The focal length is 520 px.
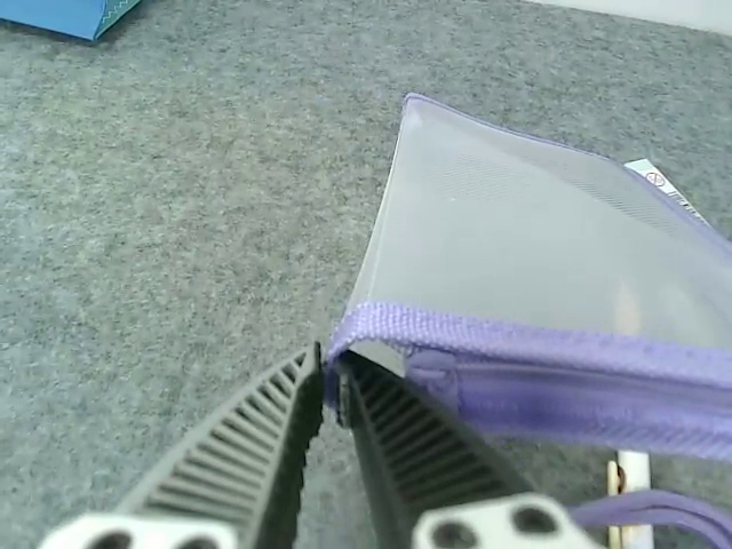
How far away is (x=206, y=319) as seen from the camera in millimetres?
224

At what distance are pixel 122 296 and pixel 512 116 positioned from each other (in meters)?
0.25

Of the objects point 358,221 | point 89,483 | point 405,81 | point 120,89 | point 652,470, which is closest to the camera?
point 89,483

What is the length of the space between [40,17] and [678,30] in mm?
452

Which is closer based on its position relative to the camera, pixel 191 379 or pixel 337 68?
pixel 191 379

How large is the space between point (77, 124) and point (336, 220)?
0.16m

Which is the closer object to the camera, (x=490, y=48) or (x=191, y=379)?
(x=191, y=379)

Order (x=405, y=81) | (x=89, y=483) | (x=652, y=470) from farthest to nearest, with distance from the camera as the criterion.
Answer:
(x=405, y=81) → (x=652, y=470) → (x=89, y=483)

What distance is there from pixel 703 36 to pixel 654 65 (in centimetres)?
7.1

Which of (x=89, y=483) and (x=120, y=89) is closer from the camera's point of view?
(x=89, y=483)

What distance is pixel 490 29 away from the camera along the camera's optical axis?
0.38 m

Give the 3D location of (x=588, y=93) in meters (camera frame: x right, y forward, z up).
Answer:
(0.149, 0.344, 0.120)

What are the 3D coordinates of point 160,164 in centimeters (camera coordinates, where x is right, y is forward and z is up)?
(-10.7, 27.4, 5.8)

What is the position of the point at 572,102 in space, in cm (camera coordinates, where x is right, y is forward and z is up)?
(13.5, 33.7, 11.2)

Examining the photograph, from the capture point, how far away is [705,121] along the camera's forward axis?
33.6 cm

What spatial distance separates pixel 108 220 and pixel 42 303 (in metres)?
0.05

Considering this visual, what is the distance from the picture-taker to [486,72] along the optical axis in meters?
0.35

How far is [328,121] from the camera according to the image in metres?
0.31

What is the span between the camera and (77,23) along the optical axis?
1.051 ft

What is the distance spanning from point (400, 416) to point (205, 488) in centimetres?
3.9

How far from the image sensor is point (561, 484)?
198 mm

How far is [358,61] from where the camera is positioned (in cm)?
34.4

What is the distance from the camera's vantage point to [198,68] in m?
0.32
